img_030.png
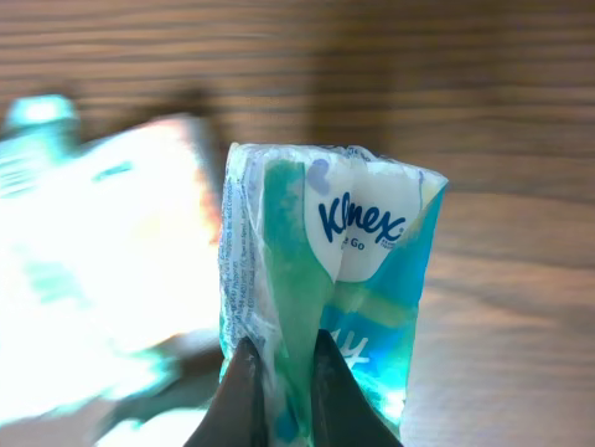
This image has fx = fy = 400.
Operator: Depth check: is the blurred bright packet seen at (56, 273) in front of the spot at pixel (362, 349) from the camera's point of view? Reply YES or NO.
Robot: NO
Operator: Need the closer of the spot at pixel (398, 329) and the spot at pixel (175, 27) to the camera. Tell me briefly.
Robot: Looks like the spot at pixel (398, 329).
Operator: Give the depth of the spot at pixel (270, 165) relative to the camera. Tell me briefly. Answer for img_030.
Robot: About 0.082 m.
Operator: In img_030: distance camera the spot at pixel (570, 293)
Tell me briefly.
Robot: About 0.155 m from the camera.
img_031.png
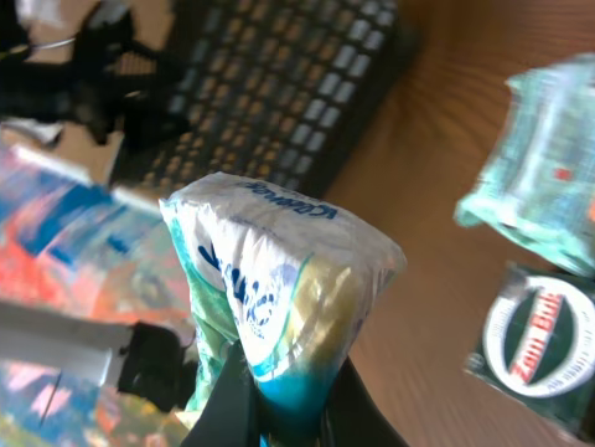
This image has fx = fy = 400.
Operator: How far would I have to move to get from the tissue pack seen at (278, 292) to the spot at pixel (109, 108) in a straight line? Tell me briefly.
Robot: ~0.367 m
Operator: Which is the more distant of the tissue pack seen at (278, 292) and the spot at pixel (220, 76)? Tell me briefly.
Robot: My answer is the spot at pixel (220, 76).
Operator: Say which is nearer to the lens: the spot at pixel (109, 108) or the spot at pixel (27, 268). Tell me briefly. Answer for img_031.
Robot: The spot at pixel (109, 108) is in front.
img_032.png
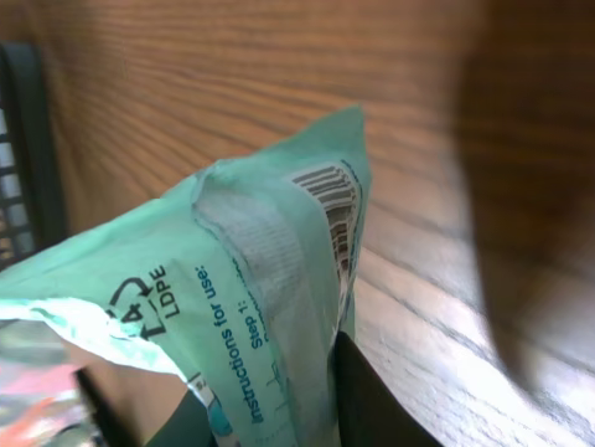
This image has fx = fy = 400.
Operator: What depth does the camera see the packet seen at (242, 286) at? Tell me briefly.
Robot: Close to 0.064 m.
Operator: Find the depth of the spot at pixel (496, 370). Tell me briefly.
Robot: 0.132 m from the camera.
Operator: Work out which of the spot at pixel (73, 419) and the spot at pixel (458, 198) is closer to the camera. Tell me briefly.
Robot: The spot at pixel (458, 198) is closest.
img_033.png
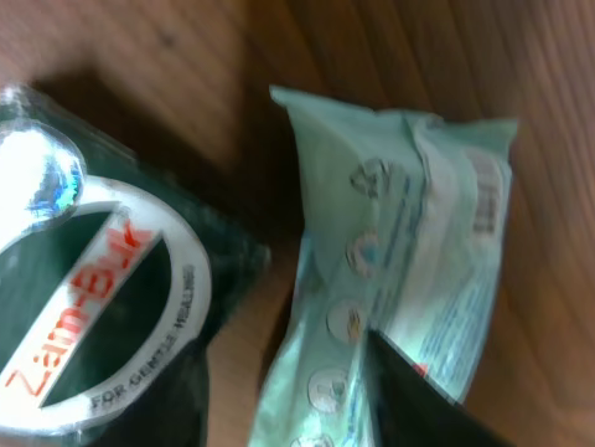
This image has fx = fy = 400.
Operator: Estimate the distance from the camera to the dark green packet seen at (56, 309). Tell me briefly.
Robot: Roughly 0.074 m.
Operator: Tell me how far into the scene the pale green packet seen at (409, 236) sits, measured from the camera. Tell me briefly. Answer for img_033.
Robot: Maybe 0.095 m.
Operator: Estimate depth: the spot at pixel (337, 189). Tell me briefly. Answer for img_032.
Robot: The depth is 0.083 m.
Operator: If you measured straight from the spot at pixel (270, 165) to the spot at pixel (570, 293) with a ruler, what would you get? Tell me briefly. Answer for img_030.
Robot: 0.135 m
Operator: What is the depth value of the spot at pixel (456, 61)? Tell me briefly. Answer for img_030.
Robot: That's 0.144 m.
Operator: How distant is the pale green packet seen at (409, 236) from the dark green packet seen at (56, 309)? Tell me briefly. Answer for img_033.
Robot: The distance is about 0.076 m.
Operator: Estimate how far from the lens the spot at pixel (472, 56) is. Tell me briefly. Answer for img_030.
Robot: Estimated at 0.144 m.
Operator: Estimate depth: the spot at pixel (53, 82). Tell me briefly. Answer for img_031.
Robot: Roughly 0.357 m from the viewpoint.
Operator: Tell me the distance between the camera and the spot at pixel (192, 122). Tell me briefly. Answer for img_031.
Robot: Maybe 0.496 m.
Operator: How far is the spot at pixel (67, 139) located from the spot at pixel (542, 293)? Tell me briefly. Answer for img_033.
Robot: Best guess: 0.212 m.
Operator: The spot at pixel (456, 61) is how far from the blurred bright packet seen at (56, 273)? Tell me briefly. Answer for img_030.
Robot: Best guess: 0.164 m.
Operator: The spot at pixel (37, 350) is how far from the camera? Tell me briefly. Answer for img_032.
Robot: Maybe 0.952 m.
